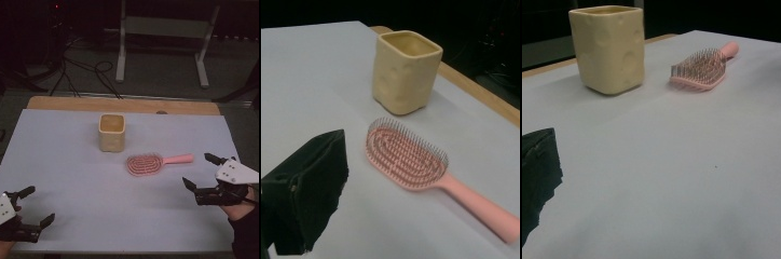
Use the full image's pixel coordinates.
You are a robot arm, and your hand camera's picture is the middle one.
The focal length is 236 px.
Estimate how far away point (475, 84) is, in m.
0.593
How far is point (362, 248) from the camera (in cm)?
23.3
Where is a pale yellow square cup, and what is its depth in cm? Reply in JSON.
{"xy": [406, 70], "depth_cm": 33.4}
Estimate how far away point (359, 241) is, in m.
0.237
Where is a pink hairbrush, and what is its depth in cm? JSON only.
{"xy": [425, 171], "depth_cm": 30.5}
